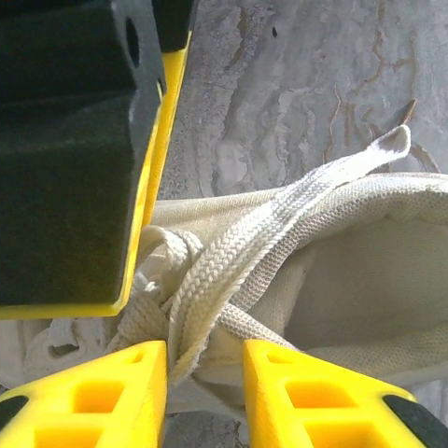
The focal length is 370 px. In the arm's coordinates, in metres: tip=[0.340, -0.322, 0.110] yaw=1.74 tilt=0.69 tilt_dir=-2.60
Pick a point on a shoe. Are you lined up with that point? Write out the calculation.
Shoe: at (382, 280)
Spot straight below the gripper: (211, 358)
Offset right in the image ~ 0.047 m
Offset up in the image ~ 0.021 m
Image right, in the arm's axes = (cos(yaw), sin(yaw)) = (cos(1.74), sin(1.74)) = (-0.168, 0.986)
Image up, in the arm's axes = (-sin(yaw), cos(yaw)) = (-0.986, -0.168)
Move = offset right * image right + offset up * image up = 0.047 * (-0.168, 0.986) + 0.021 * (-0.986, -0.168) = (-0.029, 0.043) m
Target = tip + move = (0.340, -0.322) + (-0.029, 0.043) = (0.311, -0.279) m
Distance to move = sqrt((-0.029)**2 + 0.043**2) = 0.052 m
Lined up (within 0.02 m)? 0.052 >= 0.02, so no
